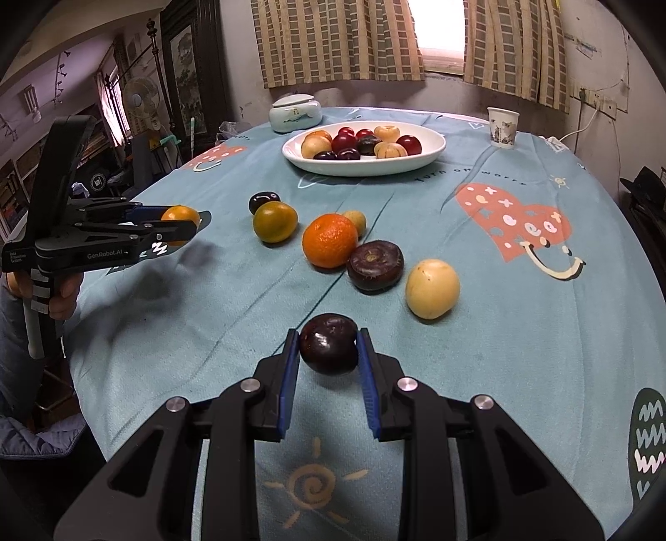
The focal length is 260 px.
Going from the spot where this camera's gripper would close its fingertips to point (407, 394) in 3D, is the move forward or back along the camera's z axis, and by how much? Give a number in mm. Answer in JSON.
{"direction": "back", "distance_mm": 60}

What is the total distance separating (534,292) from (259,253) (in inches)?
9.52

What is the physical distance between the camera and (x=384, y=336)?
155 mm

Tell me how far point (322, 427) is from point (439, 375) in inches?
2.83

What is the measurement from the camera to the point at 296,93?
1199 mm

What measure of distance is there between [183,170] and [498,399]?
2.058 feet

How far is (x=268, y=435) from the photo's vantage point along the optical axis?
0.197ft

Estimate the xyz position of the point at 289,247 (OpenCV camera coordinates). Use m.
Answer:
(-0.037, -0.022, 0.230)

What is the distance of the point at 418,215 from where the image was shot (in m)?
0.24

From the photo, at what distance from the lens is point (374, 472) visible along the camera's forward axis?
95mm

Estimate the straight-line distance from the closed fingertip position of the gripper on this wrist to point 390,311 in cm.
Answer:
5.6

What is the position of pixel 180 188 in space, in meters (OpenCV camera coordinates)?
(-0.273, -0.151, 0.391)

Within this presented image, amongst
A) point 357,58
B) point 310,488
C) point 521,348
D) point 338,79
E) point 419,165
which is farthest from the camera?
point 338,79

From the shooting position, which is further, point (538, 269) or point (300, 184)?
point (300, 184)

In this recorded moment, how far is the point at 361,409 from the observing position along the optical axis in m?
0.12

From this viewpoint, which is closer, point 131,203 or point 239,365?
point 239,365

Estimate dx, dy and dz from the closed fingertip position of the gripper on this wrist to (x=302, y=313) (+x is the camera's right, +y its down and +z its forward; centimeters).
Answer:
(-2.0, -0.8, 4.6)

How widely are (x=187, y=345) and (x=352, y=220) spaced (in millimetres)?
167

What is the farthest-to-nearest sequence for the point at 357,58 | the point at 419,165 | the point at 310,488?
the point at 357,58 → the point at 419,165 → the point at 310,488

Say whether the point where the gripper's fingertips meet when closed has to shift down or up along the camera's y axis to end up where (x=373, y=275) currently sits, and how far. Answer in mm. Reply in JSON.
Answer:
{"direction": "up", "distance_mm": 34}

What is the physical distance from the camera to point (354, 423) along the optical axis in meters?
0.12

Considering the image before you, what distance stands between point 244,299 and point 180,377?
78mm

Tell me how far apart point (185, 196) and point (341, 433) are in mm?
402

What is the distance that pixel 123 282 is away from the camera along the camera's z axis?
220mm

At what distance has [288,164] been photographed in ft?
1.26

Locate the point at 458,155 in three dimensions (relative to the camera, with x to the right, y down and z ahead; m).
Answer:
(0.214, -0.193, 0.355)
